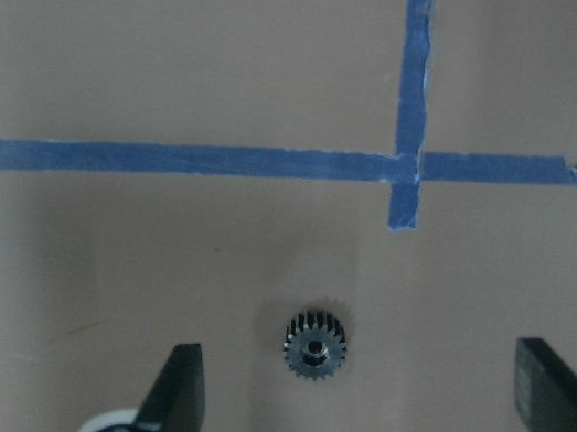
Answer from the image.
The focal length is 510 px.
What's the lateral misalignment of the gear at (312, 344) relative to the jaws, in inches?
0.5 in left
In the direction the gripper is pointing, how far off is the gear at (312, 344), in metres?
0.016 m
